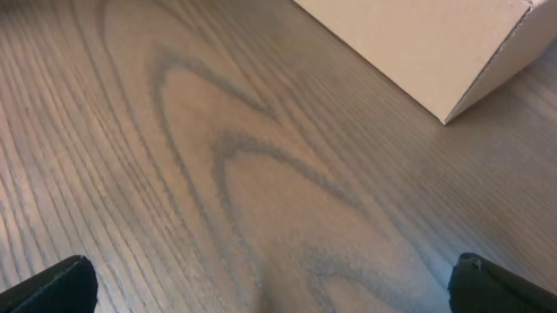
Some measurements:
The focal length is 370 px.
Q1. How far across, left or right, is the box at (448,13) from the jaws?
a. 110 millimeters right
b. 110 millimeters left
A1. a

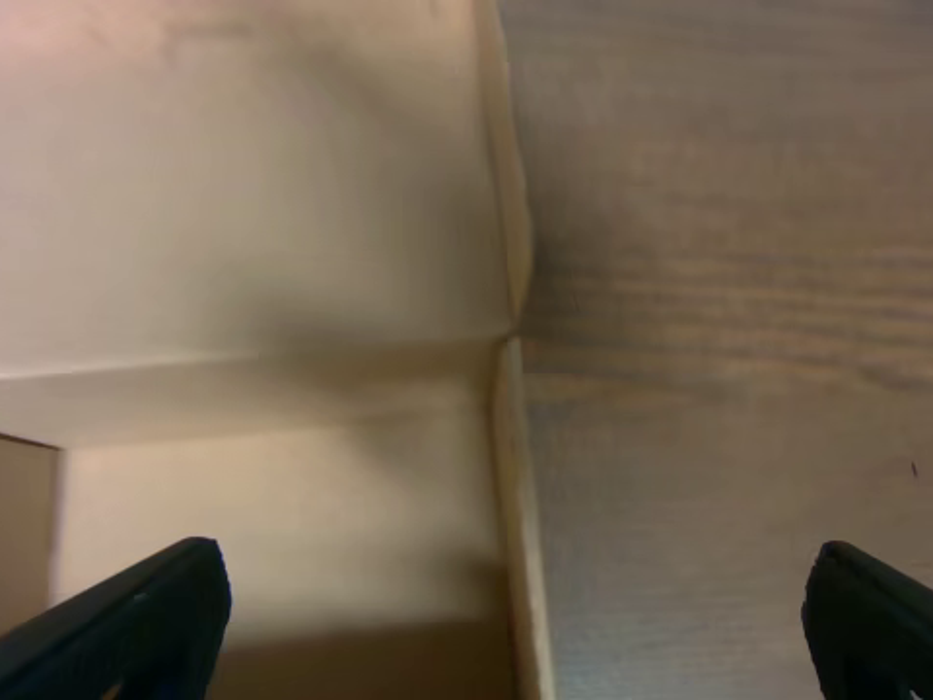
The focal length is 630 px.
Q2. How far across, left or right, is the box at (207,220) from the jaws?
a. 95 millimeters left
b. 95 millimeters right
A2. a

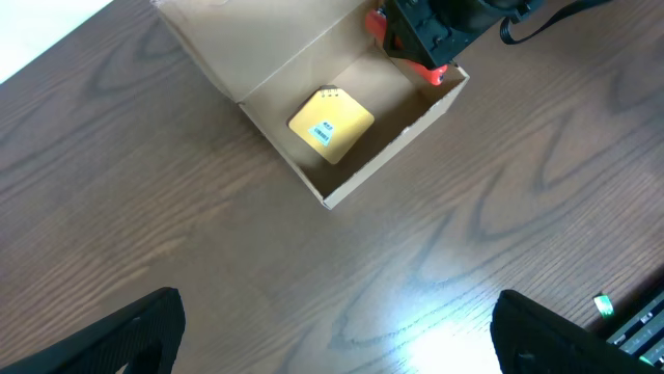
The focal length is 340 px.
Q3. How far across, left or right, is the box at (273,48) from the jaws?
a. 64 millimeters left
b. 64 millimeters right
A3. a

